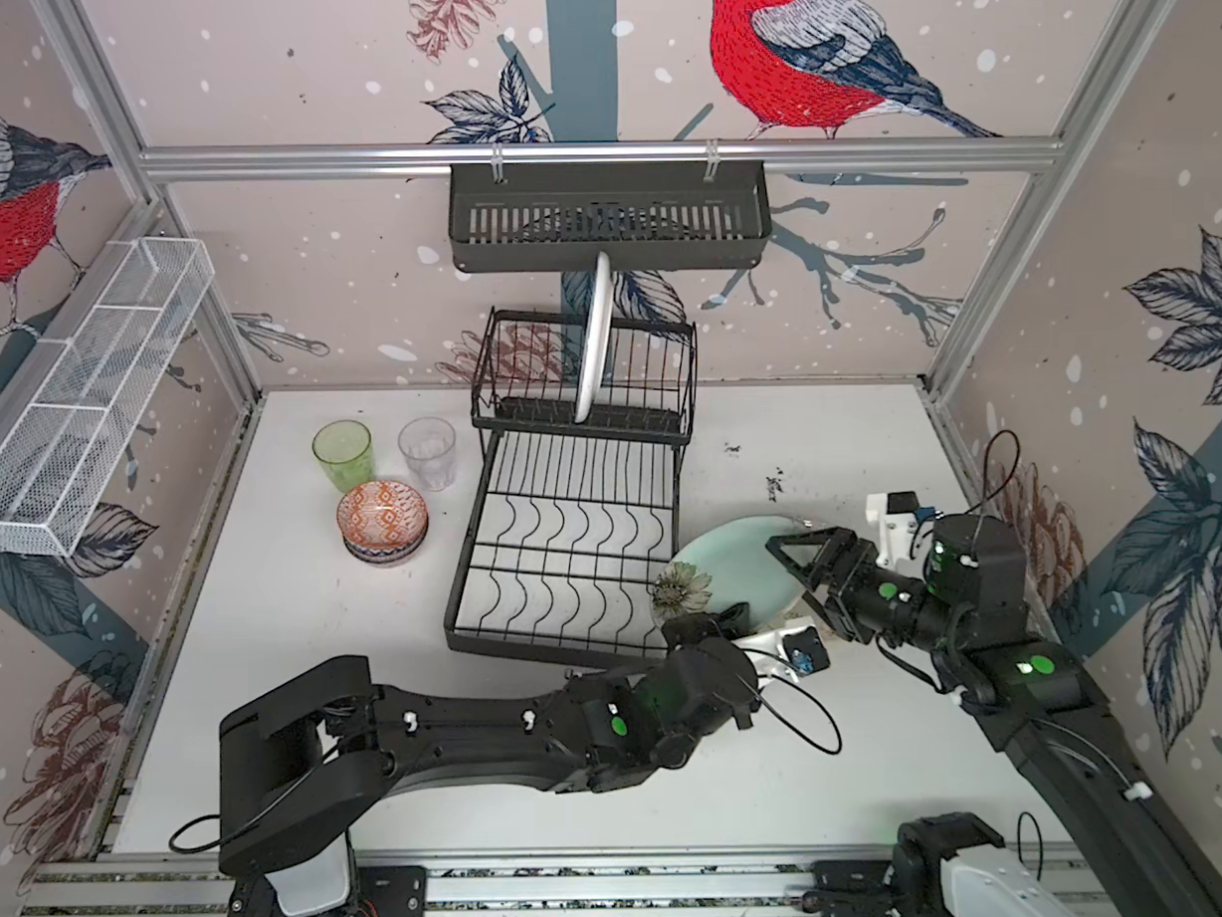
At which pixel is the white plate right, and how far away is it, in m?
(597, 333), 0.783 m
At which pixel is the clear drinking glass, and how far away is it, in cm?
(428, 445), 112.9 cm
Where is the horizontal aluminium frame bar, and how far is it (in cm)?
(450, 162), 92.7 cm
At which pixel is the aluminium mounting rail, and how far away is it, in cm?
(945, 907), 63.8 cm
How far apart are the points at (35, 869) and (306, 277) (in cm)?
80.5
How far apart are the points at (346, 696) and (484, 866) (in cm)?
44.1
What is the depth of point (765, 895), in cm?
76.5
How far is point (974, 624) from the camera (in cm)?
57.1
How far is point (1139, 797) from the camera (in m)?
0.47
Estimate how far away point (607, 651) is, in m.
0.91
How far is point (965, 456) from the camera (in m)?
1.20
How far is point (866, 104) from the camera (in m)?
0.93
